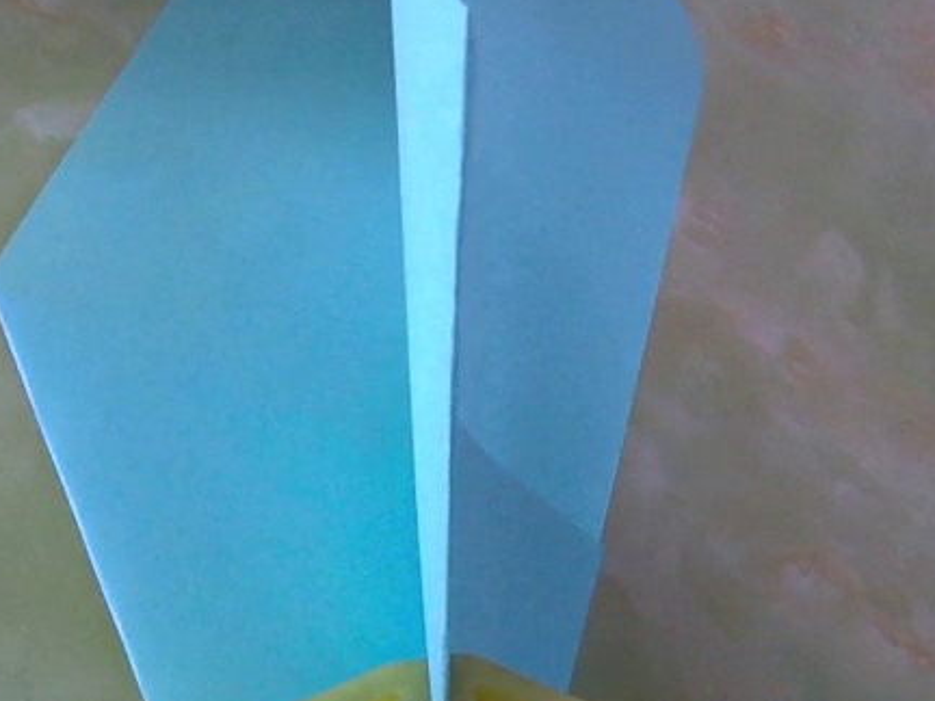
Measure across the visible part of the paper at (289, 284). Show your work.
Physical size ≈ 10.1 cm
Endpoints: (23, 227), (639, 359)
Size in pixels = √((639 − 23)² + (359 − 227)²) = 630 px
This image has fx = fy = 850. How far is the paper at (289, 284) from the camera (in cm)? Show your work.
Distance = focal length × physical size / size in pixels = 850 × 10.1 / 630 = 13.6 cm
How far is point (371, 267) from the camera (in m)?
0.137
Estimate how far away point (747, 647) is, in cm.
13.5
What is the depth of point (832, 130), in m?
0.183
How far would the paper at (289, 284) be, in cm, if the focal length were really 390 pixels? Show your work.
Distance = focal length × physical size / size in pixels = 390 × 10.1 / 630 = 6.3 cm
